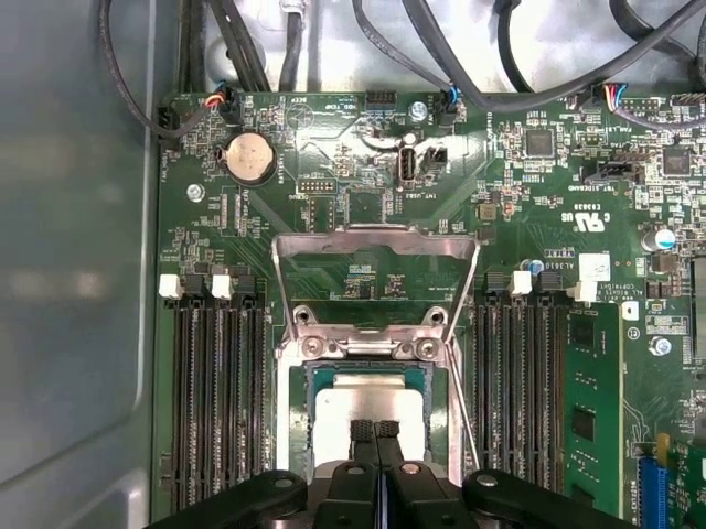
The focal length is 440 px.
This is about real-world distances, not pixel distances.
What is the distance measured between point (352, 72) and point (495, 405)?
0.16 m

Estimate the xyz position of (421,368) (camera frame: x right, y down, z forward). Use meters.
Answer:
(0.029, 0.040, 0.176)

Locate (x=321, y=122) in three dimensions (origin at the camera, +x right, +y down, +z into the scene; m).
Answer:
(-0.012, -0.063, 0.187)

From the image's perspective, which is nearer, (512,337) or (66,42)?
(66,42)

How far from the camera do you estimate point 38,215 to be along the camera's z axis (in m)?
0.12

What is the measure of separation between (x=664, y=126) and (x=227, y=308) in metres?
0.19

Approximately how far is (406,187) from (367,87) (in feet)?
0.18

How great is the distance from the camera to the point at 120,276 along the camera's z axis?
16.3 centimetres

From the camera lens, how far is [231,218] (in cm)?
18.6

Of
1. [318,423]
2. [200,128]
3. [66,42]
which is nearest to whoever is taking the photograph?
[66,42]

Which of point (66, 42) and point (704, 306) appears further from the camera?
point (704, 306)

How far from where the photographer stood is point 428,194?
18.5cm

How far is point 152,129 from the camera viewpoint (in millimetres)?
168

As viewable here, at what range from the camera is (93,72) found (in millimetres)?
144

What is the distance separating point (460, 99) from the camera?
18.6cm

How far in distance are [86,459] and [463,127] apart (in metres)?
0.19

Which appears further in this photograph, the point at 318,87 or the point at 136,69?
the point at 318,87

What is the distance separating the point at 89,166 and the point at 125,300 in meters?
0.05

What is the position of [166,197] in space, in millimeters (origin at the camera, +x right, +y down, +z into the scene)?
(-79, -31, 186)

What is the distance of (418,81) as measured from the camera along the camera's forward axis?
0.651 ft

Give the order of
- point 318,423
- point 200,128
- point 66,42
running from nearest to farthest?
point 66,42 → point 318,423 → point 200,128

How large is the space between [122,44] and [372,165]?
105 millimetres

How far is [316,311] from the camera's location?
7.21 inches
